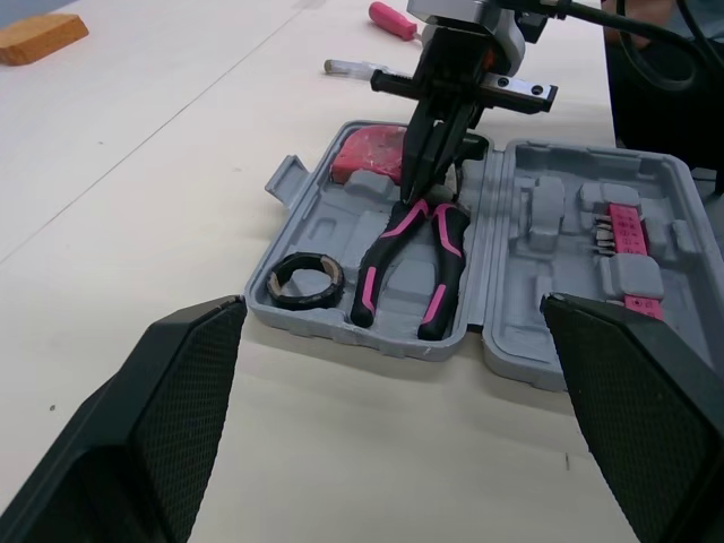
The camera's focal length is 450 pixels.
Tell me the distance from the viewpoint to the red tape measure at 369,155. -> around 32.4cm
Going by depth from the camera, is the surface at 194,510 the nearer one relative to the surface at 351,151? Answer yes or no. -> yes
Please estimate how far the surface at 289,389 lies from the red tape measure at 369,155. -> around 18.2cm
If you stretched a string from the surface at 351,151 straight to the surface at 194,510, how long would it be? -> around 28.7cm
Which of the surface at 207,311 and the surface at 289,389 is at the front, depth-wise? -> the surface at 207,311
